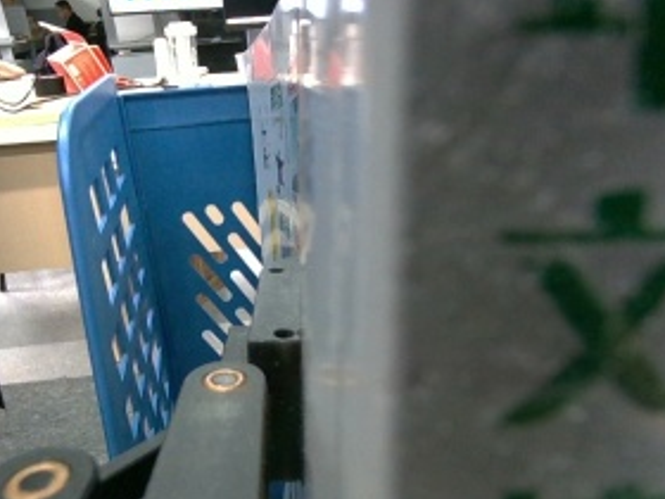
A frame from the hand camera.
<question>Of the surface at (243, 419) and the surface at (91, 409), which lies nearer to the camera?</question>
<answer>the surface at (243, 419)</answer>
<question>Is the surface at (188, 298) nearer to the camera than the surface at (20, 127), or the other way round?</question>
<answer>the surface at (188, 298)</answer>
<question>Estimate how far from the lens the surface at (51, 343) is.</question>
<answer>approx. 161.4cm</answer>
<question>need distance the surface at (245, 158) to the surface at (91, 409)</question>
<answer>approx. 135.8cm</answer>
<question>I'd like the distance from the camera to the surface at (134, 17).</question>
<answer>approx. 365.9cm</answer>
<question>Estimate how far from the lens the surface at (245, 158) is.</question>
<answer>approx. 20.6cm</answer>
<question>what is distance between the surface at (20, 127) and the surface at (188, 298)</question>
<answer>approx. 122.8cm</answer>
